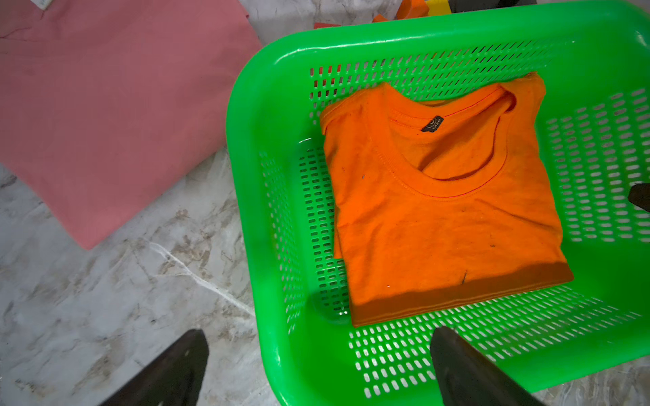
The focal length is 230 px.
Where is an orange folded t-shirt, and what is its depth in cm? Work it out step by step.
Location: (440, 211)
Opposite edges: (334, 210), (548, 178)
Apparent span = sqrt((548 - 334)^2 + (210 - 178)^2) = 216 px
True span: about 23.4 cm
Depth = focal length * true span / apparent span = 230 * 23.4 / 216 = 24.9 cm
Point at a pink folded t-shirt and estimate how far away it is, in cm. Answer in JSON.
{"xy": [106, 106], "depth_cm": 23.2}
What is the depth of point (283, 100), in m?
0.183
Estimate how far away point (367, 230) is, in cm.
22.4
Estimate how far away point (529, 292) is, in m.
0.234
